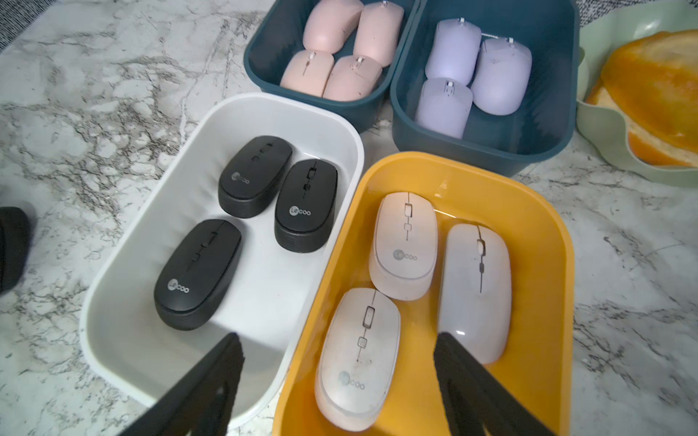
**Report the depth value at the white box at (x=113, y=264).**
about 19.2 centimetres

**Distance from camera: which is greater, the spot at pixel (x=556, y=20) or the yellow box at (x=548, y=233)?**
the spot at pixel (x=556, y=20)

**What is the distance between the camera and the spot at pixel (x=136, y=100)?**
about 35.3 centimetres

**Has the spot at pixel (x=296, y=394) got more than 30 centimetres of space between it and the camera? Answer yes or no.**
no

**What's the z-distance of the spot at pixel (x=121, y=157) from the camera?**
about 31.5 centimetres

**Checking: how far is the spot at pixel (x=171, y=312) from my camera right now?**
about 20.9 centimetres

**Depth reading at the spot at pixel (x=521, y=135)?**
about 27.9 centimetres

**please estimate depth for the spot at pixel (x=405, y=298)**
about 21.6 centimetres

